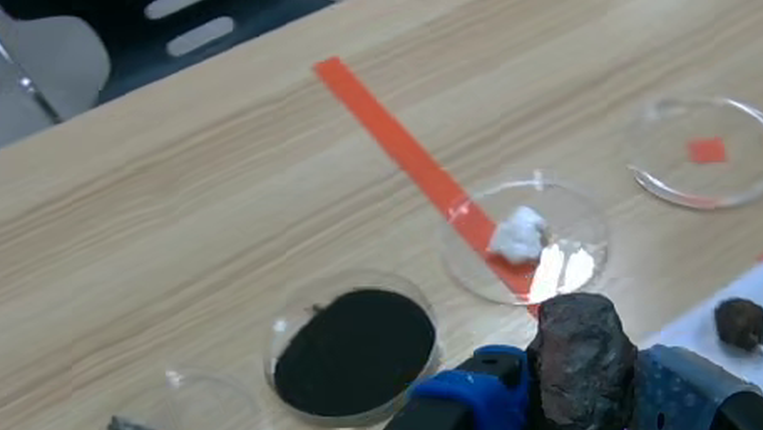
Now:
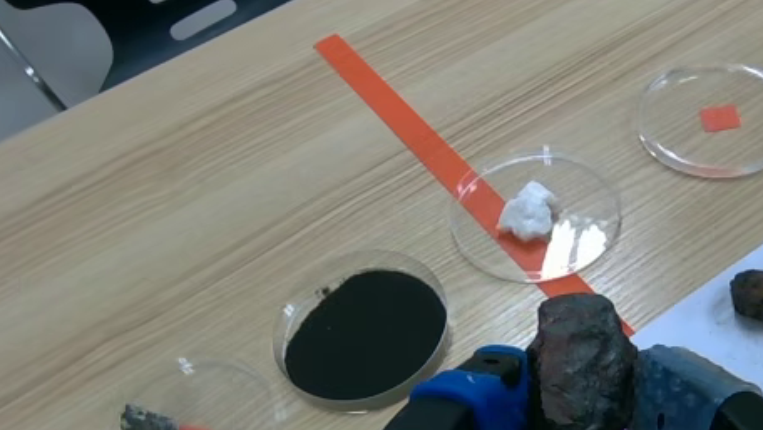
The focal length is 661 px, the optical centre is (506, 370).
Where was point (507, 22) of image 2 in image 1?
[502, 51]
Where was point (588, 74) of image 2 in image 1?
[579, 103]
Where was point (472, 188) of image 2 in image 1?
[464, 210]
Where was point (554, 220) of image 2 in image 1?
[544, 244]
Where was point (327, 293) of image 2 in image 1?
[317, 310]
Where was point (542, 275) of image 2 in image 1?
[531, 298]
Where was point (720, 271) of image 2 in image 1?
[704, 299]
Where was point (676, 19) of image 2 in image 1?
[666, 53]
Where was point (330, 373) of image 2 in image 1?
[318, 390]
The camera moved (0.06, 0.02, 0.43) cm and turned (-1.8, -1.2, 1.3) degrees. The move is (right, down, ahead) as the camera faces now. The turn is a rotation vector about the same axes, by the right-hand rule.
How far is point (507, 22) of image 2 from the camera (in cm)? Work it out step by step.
In image 1: (502, 51)
Lens distortion: small
Without the rotation = (502, 51) rotated by (1.8, 1.2, -1.3) degrees = (508, 25)
Shift in y = 25 - 22 = 3 px, too small to triangulate
Depth ≈ 44.1 cm
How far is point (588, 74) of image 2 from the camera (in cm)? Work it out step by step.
In image 1: (579, 103)
Lens distortion: small
Without the rotation = (579, 103) rotated by (1.8, 1.2, -1.3) degrees = (588, 76)
Shift in y = 76 - 74 = 2 px, too small to triangulate
Depth ≈ 40.6 cm
